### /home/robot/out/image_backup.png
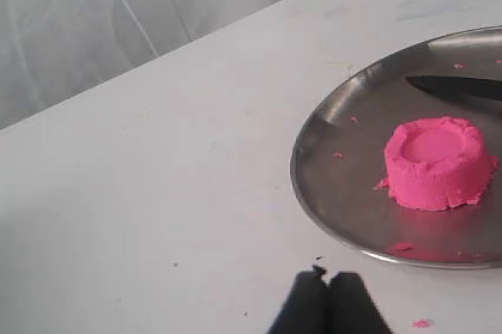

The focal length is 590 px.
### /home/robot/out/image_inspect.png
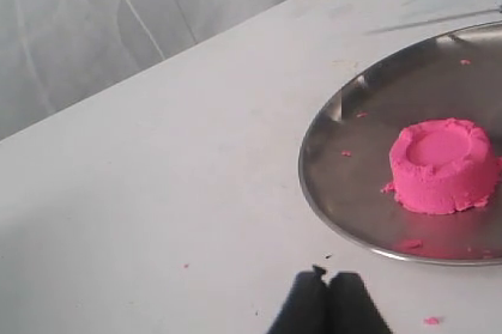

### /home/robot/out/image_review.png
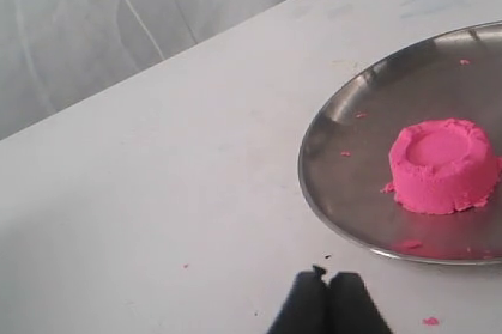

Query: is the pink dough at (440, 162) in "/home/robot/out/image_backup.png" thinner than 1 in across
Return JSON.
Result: {"result": false}
